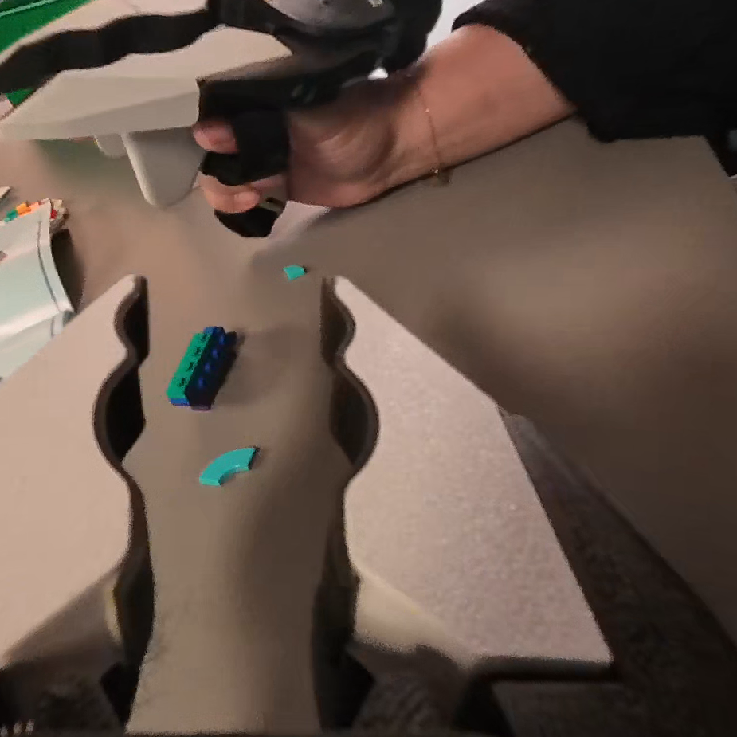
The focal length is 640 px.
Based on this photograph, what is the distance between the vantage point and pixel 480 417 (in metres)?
0.099

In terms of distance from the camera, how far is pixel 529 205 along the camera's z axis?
295 mm

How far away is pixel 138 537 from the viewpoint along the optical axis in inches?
2.81

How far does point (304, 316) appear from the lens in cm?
27.4

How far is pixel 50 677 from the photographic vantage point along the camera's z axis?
60mm
